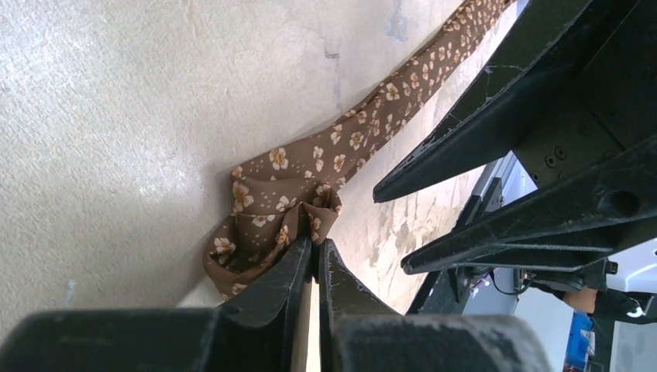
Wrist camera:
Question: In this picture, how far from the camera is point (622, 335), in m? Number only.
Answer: 2.31

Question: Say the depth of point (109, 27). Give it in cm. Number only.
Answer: 10

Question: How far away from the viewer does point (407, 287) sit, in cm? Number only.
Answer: 32

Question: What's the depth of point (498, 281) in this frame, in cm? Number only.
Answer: 61

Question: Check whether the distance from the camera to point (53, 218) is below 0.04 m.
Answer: no

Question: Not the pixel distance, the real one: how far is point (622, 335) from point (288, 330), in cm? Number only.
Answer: 318

